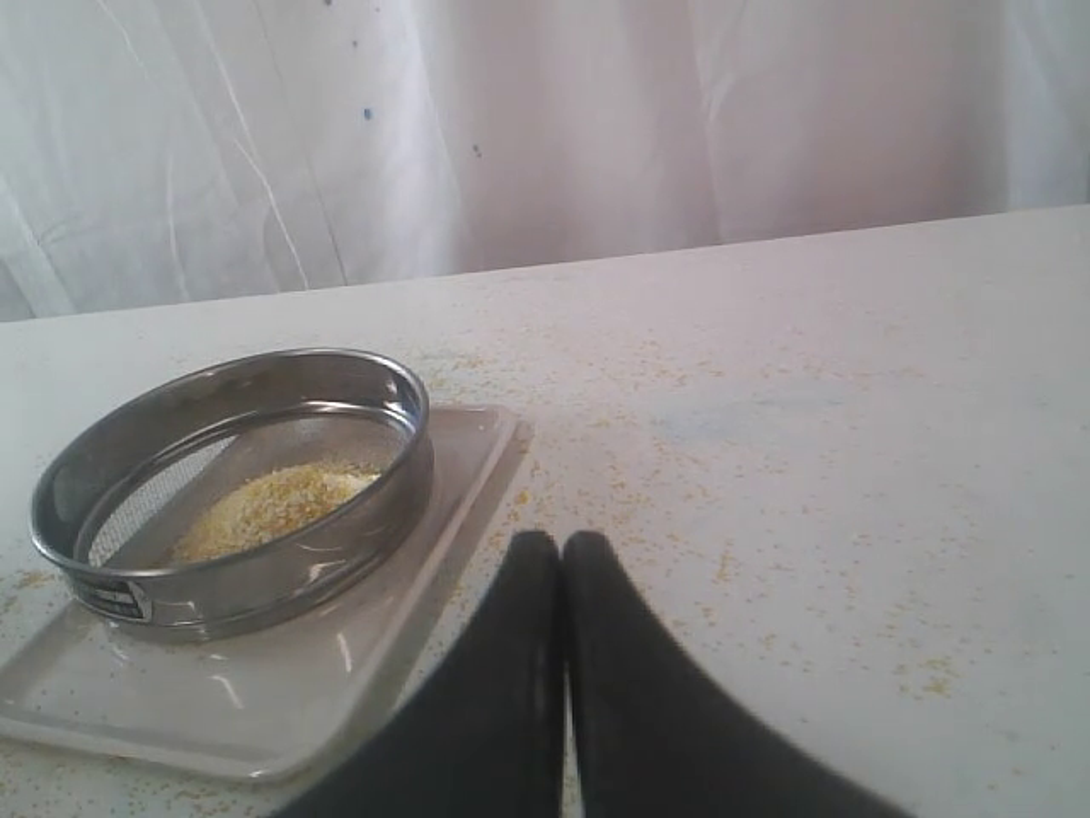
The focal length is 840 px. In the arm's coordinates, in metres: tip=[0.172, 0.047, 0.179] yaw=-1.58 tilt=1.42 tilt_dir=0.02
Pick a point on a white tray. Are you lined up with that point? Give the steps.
White tray: pixel (251, 706)
Spot straight below the gripper: below the picture
Error right in the picture ≈ -0.155 m
Error up in the picture ≈ 0.155 m
Picture right, in the arm's axes = (cos(yaw), sin(yaw)) = (cos(-1.58), sin(-1.58)) = (-0.009, -1.000)
Picture up, in the arm's axes = (-sin(yaw), cos(yaw)) = (1.000, -0.009)
Move = error right × picture right + error up × picture up = -0.155 × (-0.009, -1.000) + 0.155 × (1.000, -0.009) = (0.156, 0.154) m
New position = tip + move = (0.172, 0.047) + (0.156, 0.154) = (0.328, 0.201) m
Length of the move = √(0.156² + 0.154²) = 0.219 m
Lined up (within 0.02 m)? 0.219 ≥ 0.02, so no
